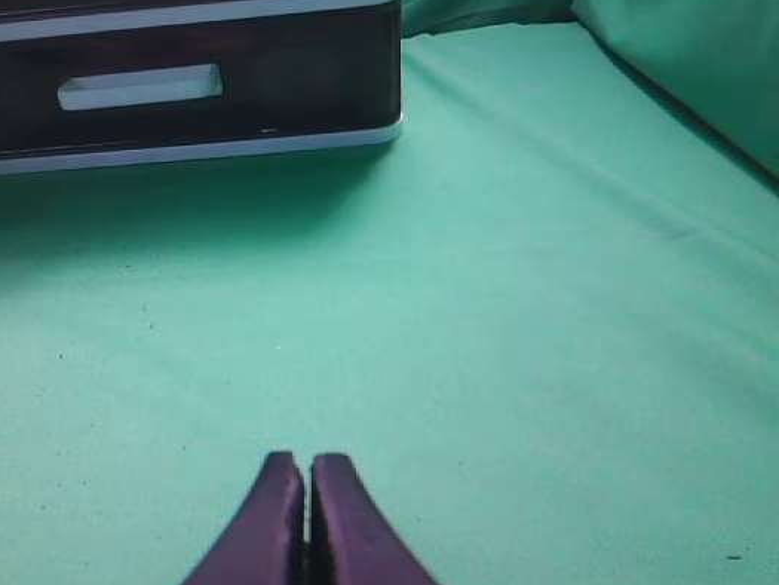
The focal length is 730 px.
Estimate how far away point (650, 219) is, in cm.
37.8
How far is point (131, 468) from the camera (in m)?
0.291
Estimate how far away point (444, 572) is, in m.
0.240
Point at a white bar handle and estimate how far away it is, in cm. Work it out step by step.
Pixel: (190, 82)
Endpoints: (58, 96), (220, 79)
Size in pixels = √((220 − 58)² + (96 − 79)²) = 163 px
Actual size ≈ 10.1 cm
Depth = focal length × actual size ÷ size in pixels = 730 × 10.1 ÷ 163 = 45.2 cm
